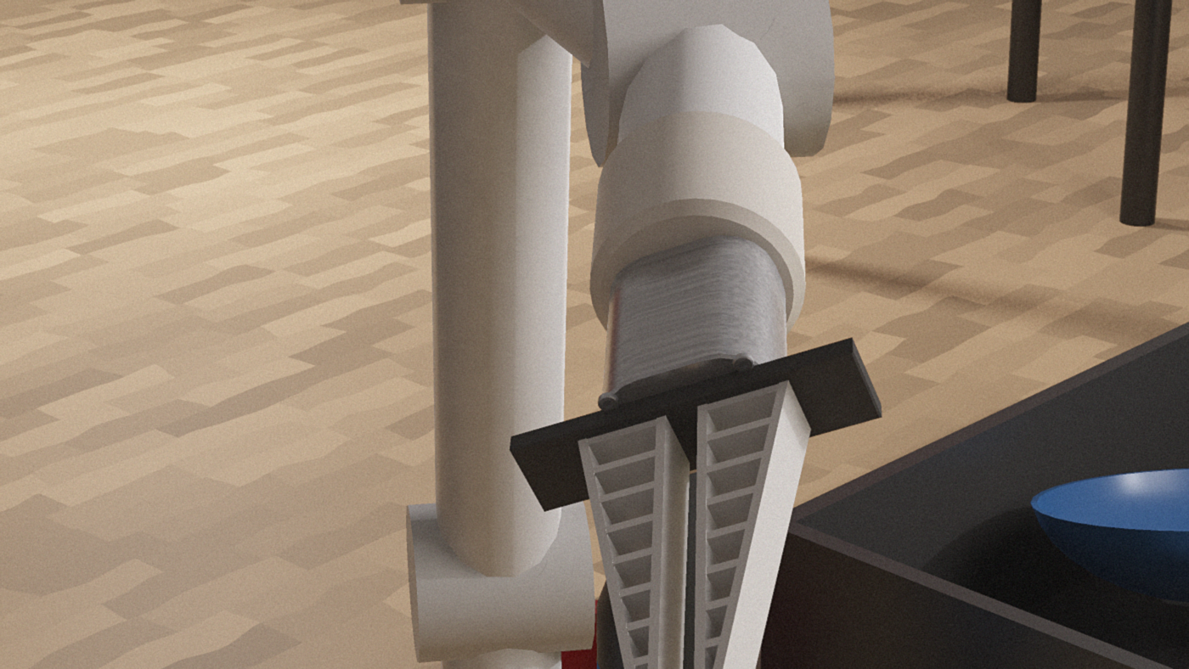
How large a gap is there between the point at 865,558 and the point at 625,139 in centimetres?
43.3

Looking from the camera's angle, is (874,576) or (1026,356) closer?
(874,576)

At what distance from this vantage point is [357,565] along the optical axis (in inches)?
49.78

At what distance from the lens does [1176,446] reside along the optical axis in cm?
127.2

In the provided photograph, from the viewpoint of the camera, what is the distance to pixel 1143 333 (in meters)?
1.59

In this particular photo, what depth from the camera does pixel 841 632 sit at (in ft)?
3.33

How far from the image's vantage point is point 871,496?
3.514 feet

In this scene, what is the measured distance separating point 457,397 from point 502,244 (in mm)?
69

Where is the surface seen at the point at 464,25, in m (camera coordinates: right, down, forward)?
(-0.040, -0.095, 0.707)

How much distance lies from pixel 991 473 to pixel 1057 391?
6.5 centimetres

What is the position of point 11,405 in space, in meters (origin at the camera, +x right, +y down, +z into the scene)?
(-0.379, 0.046, 1.489)

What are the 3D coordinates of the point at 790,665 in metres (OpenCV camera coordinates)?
(0.089, 0.151, 1.044)

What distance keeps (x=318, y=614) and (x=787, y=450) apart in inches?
28.66

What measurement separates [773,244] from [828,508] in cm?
49.1

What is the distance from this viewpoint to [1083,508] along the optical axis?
1143mm

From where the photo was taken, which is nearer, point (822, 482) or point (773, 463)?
point (773, 463)

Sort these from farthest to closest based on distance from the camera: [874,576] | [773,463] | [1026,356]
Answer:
1. [1026,356]
2. [874,576]
3. [773,463]

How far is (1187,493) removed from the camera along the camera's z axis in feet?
3.81

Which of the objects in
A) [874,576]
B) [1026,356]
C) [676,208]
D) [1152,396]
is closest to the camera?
[676,208]

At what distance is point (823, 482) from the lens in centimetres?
136.1

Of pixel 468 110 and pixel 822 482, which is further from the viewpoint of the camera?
pixel 822 482

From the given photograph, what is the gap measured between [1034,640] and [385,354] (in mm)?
718

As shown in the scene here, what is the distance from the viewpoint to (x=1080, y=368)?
1529 millimetres
